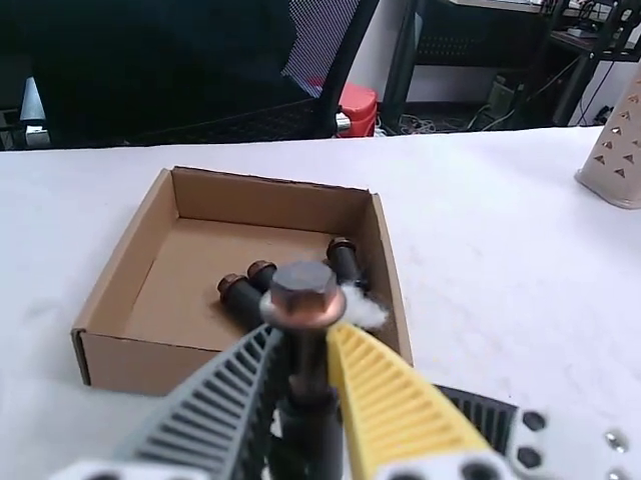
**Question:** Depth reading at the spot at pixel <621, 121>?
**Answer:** About 0.435 meters.

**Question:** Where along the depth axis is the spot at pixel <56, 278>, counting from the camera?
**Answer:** About 0.283 meters.

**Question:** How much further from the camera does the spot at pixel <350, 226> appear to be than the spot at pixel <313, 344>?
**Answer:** About 0.233 meters.

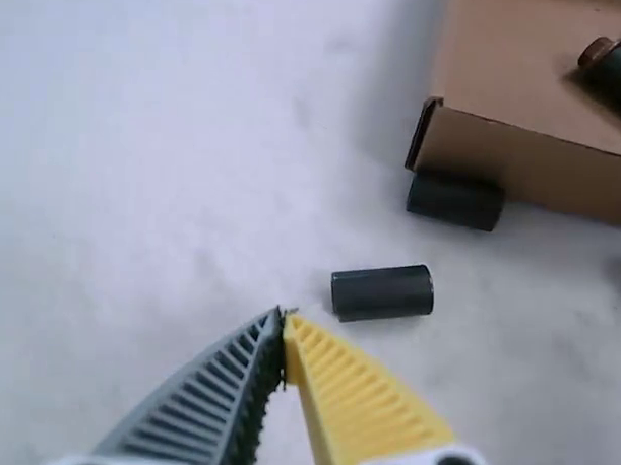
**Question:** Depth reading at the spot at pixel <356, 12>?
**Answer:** About 0.242 meters.

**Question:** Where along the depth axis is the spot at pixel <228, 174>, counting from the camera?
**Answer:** About 0.197 meters.

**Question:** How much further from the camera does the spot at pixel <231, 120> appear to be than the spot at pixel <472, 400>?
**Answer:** About 0.054 meters.

